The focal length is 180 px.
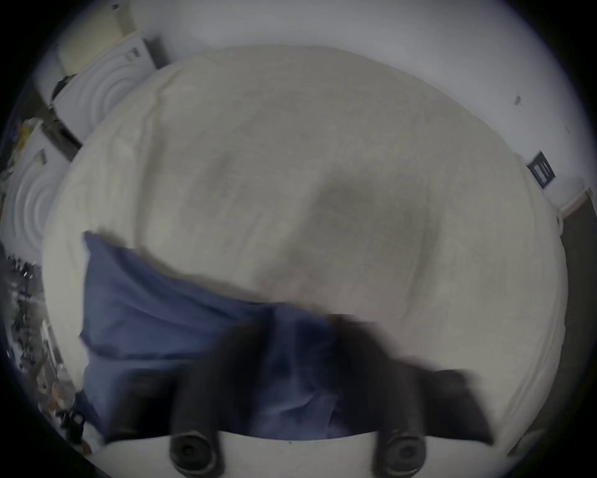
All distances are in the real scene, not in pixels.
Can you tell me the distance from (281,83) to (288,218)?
250 mm

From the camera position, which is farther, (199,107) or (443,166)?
(199,107)

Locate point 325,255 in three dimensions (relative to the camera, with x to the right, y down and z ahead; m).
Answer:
(0.021, 0.012, 0.135)

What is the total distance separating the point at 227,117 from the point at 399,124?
23.6cm

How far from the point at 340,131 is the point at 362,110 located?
70mm

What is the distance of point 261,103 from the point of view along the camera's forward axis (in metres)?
0.195

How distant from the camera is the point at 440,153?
0.572 ft

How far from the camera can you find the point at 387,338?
0.116 metres

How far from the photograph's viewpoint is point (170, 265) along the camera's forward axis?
0.432 ft

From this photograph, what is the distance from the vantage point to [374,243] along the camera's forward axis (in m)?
0.138

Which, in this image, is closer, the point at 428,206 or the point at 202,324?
the point at 202,324

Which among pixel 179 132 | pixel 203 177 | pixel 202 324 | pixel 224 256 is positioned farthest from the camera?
pixel 179 132

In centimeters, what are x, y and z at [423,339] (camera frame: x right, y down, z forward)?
(10.9, 8.7, 11.3)

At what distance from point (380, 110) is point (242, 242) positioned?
25.9 cm

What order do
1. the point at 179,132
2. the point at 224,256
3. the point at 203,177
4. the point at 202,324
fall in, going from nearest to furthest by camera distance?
the point at 202,324
the point at 224,256
the point at 203,177
the point at 179,132

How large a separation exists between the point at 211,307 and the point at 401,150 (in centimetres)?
24.9

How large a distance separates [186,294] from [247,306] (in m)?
0.051

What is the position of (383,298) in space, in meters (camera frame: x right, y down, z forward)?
(0.068, 0.047, 0.125)

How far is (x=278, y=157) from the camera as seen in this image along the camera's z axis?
16.2cm

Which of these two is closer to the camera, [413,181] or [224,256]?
[224,256]

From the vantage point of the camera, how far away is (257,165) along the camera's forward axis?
0.159 metres

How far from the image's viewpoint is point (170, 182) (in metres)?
0.156

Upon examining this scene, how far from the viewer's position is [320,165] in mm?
159
